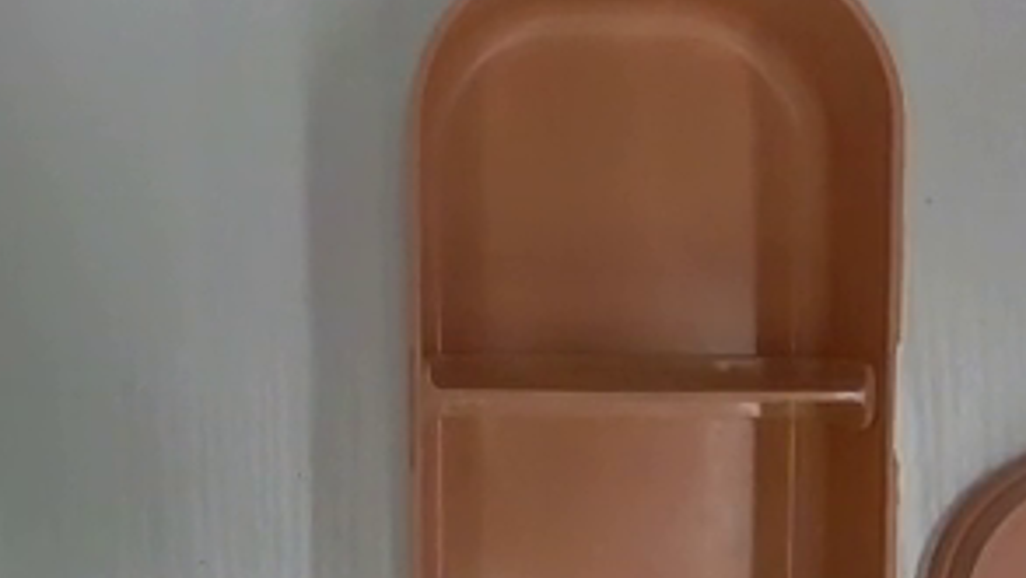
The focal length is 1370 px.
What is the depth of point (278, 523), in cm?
32.1
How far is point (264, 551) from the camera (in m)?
0.322
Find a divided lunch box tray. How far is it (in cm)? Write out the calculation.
Location: (656, 124)
Endpoints: (414, 394), (891, 394)
Size in the image = 891 - 414 = 477 px
Actual size ~ 10.3 cm
Distance from the camera = focal length * actual size / size in the image = 1370 * 10.3 / 477 = 29.6 cm
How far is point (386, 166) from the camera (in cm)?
31.6
